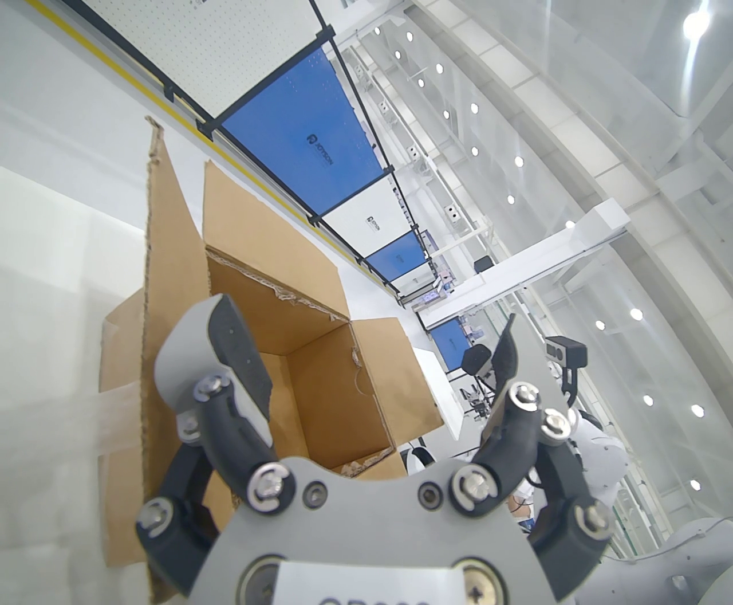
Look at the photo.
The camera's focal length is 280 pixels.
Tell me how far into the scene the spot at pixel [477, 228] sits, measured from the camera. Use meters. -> 6.918 meters.
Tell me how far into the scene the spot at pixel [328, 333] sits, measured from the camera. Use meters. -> 0.509 meters.
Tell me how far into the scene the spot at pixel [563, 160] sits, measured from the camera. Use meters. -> 5.195 meters.
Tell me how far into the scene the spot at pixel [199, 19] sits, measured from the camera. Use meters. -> 1.457 meters.
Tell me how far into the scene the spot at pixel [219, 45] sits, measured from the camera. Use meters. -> 1.604 meters.
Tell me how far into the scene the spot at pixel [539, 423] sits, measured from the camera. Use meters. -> 0.074 meters.
